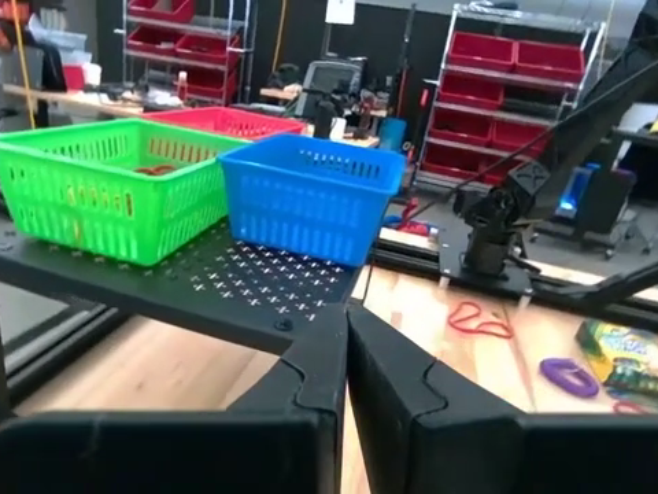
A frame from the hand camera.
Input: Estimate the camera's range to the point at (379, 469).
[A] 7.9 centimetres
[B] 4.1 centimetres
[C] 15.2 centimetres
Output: A
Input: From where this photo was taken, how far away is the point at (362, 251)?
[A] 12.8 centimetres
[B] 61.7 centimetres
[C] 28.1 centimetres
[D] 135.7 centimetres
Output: C
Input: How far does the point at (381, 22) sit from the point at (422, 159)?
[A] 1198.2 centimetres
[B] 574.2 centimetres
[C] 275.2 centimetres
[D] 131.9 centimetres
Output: D
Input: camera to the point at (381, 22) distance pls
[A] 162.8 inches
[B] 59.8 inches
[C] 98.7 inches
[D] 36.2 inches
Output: A
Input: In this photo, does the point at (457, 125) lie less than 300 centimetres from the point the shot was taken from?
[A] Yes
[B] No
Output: B
